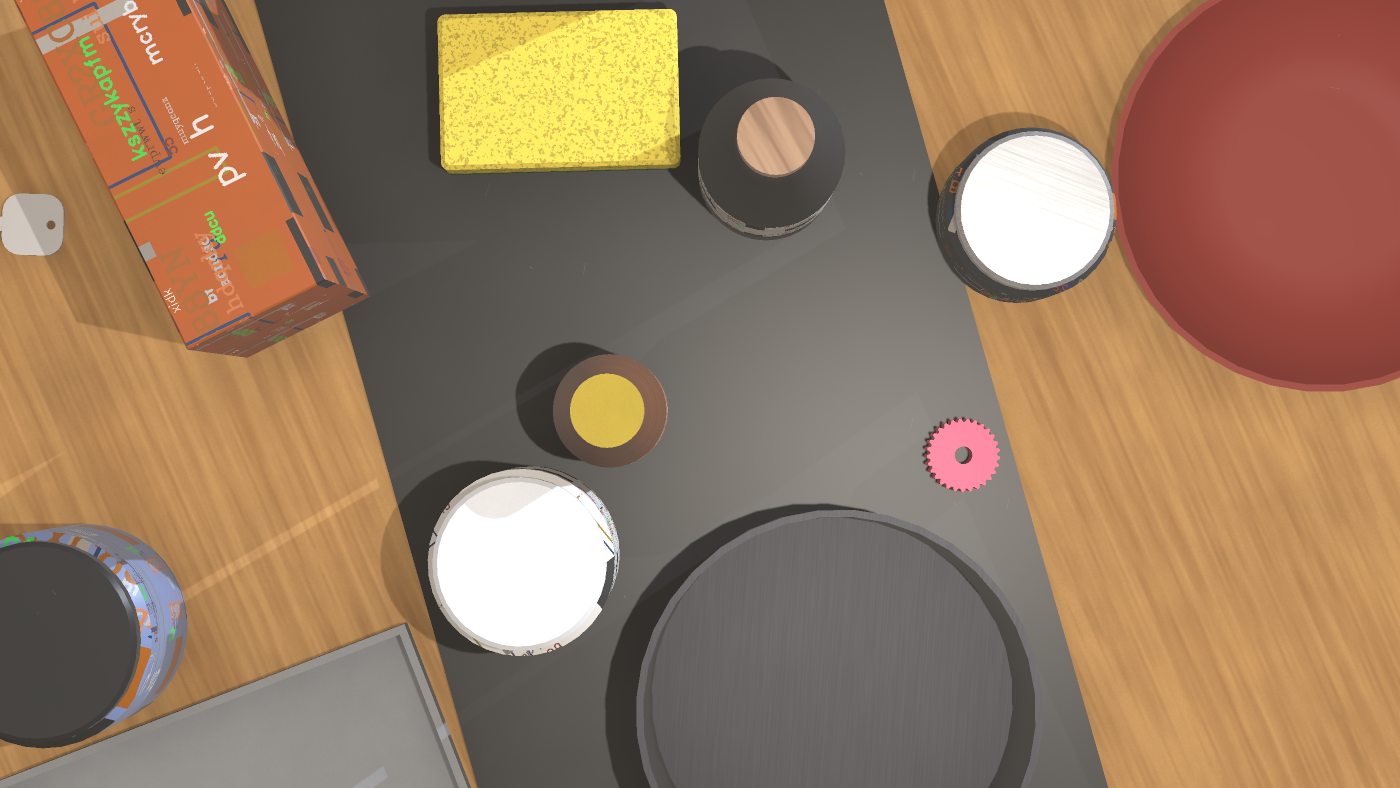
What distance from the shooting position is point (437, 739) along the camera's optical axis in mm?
1774

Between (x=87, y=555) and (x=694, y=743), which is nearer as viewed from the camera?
(x=87, y=555)

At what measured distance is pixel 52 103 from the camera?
1.782 metres

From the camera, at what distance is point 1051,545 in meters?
1.781

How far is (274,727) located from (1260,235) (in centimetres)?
48.6

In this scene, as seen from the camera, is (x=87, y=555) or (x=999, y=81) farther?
(x=999, y=81)

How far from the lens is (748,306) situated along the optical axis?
177.9 cm

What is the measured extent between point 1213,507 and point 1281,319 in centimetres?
8.8

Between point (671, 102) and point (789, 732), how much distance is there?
0.281 meters

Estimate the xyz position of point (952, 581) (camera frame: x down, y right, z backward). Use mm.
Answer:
(83, 111, -1774)

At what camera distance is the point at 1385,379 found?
1.743 meters

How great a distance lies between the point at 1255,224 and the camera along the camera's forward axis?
1.778m

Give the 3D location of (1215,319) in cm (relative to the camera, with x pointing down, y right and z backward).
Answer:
(-3.3, 22.5, -176.1)

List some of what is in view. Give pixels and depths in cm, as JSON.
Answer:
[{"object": "bottle", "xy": [769, 158], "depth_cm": 154.8}]

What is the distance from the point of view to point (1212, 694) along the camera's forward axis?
70.09 inches

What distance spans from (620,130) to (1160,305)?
0.245 meters

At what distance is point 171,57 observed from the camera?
156.9 cm
